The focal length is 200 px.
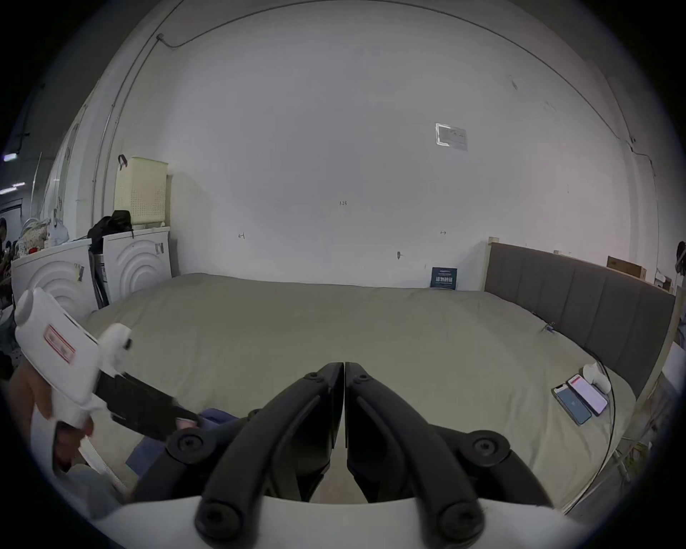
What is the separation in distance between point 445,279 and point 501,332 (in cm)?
64.2

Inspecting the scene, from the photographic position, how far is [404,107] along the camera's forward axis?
0.93 meters

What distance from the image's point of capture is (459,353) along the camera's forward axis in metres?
0.48

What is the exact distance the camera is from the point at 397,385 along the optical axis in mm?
383

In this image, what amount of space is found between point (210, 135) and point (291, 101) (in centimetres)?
61.3

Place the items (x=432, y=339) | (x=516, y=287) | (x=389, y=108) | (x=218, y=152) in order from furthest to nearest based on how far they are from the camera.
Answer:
1. (x=218, y=152)
2. (x=389, y=108)
3. (x=516, y=287)
4. (x=432, y=339)

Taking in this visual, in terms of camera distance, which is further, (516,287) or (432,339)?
(516,287)

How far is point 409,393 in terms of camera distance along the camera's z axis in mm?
358

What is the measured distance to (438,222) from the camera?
108.9 cm

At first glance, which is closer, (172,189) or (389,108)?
(389,108)

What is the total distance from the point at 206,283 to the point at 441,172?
4.948 feet

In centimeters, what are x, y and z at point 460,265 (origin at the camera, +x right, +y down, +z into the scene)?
(73.5, -5.7, 113.4)

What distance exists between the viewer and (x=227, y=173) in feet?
3.50

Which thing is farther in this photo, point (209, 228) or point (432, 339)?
point (209, 228)

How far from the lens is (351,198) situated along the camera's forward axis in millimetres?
1085

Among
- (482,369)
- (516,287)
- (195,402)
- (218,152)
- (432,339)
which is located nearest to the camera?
(195,402)

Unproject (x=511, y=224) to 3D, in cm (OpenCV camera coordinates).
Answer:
(114.6, -34.6, 104.8)

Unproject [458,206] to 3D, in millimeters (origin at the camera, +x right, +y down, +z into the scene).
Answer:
(701, -413, 1059)

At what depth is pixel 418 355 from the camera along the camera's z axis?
48.3cm

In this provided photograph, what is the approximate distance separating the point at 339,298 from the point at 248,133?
1177mm

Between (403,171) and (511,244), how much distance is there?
0.90 m

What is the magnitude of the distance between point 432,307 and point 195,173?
5.505ft

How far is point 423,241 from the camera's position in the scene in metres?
1.12
